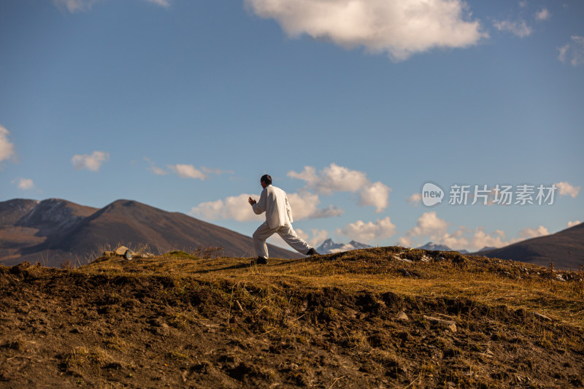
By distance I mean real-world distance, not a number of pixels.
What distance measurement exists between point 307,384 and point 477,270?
347 inches

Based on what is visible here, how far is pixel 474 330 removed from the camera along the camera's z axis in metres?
7.16

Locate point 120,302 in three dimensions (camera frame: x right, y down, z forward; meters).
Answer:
(-2.23, 1.40, 6.74)

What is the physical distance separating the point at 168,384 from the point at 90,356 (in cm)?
90

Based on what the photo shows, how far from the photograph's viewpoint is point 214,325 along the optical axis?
645 cm

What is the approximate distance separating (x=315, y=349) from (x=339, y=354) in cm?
29

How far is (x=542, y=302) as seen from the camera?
9000 millimetres

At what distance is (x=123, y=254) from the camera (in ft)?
57.0

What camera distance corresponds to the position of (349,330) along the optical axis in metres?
6.76

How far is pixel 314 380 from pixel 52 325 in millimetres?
3041

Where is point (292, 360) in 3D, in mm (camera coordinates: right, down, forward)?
(4, 1855, 5789)

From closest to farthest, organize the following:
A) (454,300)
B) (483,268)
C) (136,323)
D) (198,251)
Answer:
(136,323) < (454,300) < (483,268) < (198,251)

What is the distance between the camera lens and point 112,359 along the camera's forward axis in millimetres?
5359

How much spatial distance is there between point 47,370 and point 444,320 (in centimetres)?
500

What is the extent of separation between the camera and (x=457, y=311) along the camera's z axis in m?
7.72

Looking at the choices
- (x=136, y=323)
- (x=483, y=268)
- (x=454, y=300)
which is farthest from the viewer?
(x=483, y=268)

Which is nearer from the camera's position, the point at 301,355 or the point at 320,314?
the point at 301,355

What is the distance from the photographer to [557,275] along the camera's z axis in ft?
42.8

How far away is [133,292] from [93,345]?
1.47m

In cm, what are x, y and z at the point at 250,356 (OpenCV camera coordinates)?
(-47, 181, 579)

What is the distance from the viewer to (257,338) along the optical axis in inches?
249

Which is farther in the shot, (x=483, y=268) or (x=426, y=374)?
(x=483, y=268)

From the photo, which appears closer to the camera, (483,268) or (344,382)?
(344,382)
